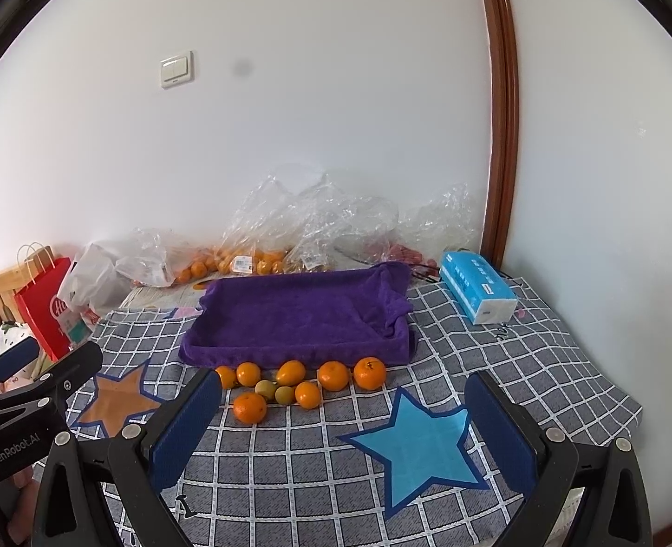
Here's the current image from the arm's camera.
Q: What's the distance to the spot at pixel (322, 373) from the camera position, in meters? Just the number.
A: 0.350
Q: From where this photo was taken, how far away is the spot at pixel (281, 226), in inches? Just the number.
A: 24.9
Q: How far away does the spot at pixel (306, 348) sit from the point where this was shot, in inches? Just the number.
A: 14.7
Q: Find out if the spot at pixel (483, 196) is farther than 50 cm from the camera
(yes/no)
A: Yes
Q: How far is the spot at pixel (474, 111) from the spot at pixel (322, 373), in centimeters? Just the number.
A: 69.0
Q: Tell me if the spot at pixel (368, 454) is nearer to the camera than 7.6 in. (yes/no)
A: No
